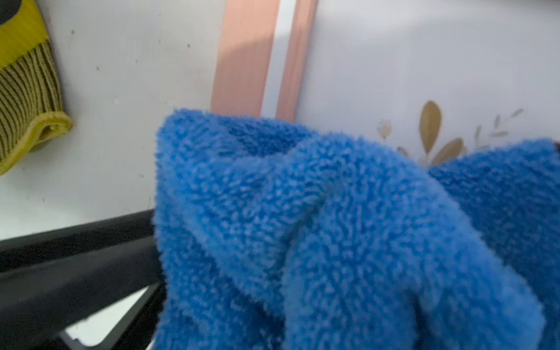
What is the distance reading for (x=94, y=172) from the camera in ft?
0.628

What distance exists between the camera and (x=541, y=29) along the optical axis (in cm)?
7.5

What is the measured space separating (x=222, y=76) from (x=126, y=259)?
0.070 metres

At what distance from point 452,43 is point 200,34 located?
97 millimetres

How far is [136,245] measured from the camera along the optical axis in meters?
0.100

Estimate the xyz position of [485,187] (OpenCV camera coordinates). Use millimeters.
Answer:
(51, 3, 76)

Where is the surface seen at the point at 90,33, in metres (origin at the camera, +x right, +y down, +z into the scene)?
(-0.088, -0.064, 0.177)

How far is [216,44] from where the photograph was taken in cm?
13.6

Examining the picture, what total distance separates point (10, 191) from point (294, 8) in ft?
0.696

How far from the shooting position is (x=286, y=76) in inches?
4.72

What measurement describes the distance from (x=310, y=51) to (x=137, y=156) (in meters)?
0.099

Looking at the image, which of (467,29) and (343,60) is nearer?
(467,29)

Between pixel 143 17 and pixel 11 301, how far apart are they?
4.42 inches

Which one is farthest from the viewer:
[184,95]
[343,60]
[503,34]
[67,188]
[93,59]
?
[67,188]

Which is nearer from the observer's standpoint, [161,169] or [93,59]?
[161,169]

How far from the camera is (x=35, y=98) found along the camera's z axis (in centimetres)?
19.2

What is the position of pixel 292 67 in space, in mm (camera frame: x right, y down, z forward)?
(5, -36, 118)

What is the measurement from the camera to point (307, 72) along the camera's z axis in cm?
11.5

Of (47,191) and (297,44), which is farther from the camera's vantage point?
(47,191)

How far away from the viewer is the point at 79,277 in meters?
0.091

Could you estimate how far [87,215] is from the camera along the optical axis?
200 millimetres

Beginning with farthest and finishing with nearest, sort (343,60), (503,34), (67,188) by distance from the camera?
(67,188) → (343,60) → (503,34)

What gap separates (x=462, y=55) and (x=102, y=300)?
11.1 cm
